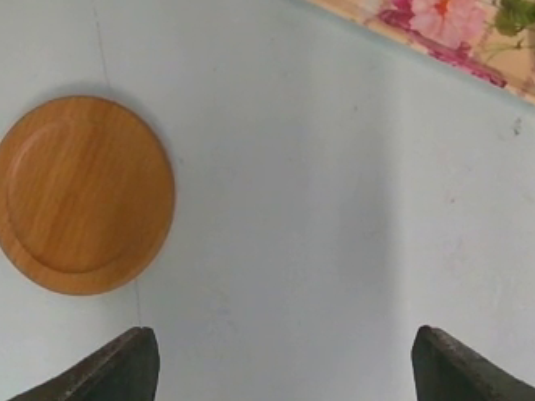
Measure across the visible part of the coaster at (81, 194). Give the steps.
Real size ≈ 8.8 cm
Edge pixels: (82, 97), (82, 295)
Size in pixels = 295 − 97 = 198 px
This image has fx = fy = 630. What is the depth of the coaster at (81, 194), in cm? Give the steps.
Depth = focal length × real size / size in pixels = 630 × 8.8 / 198 = 28.0 cm
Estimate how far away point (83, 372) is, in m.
0.113
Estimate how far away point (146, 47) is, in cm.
28.1
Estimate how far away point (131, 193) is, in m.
0.279
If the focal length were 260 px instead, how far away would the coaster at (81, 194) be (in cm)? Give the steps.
Depth = focal length × real size / size in pixels = 260 × 8.8 / 198 = 11.6 cm
